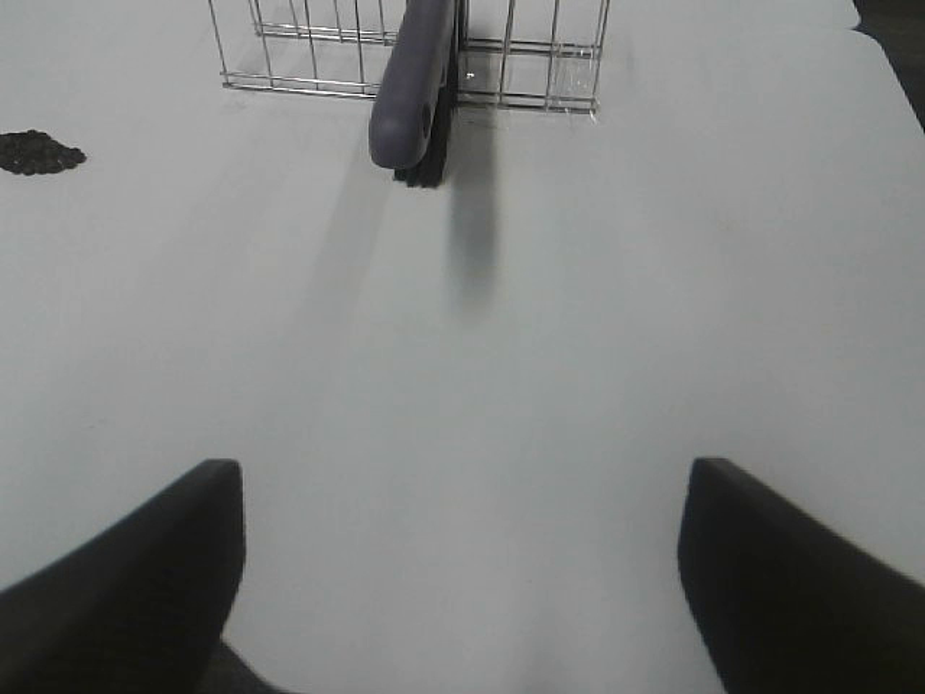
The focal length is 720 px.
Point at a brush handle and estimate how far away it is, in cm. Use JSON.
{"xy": [419, 61], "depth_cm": 36.9}
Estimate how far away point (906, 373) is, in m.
0.417
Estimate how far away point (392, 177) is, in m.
0.512
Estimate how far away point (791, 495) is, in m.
0.368
